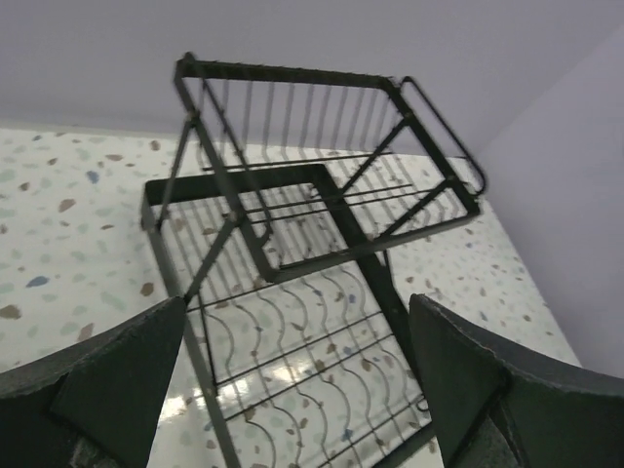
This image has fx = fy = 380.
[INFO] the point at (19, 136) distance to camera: 0.474 m.
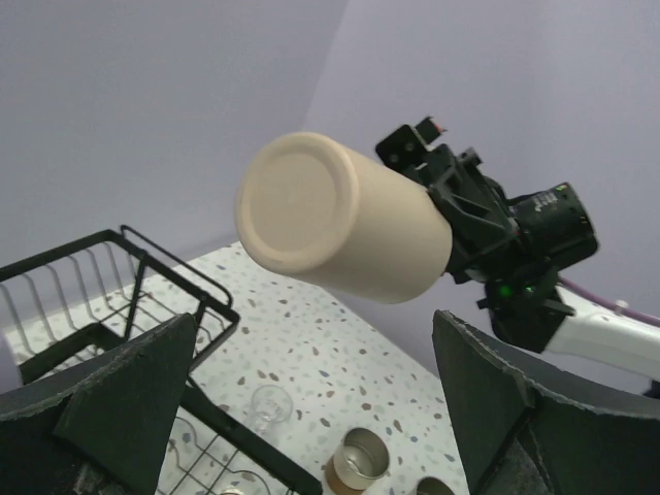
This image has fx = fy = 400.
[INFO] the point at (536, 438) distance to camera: 0.073 m.
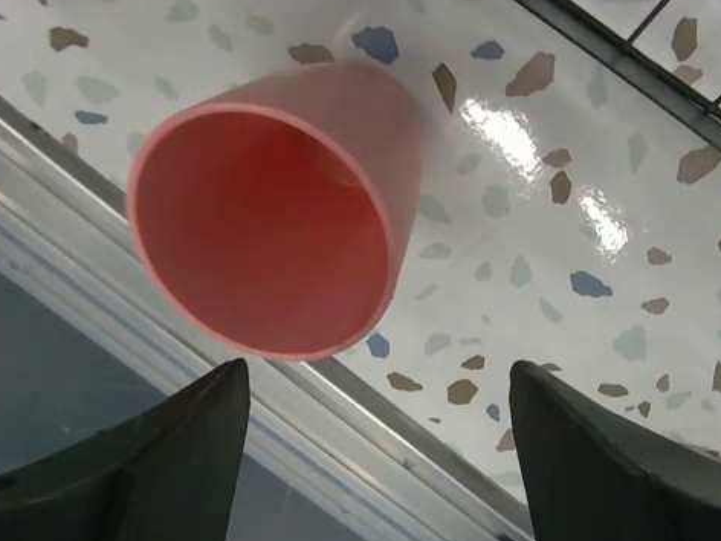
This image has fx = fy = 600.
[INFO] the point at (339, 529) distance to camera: 0.388 m.
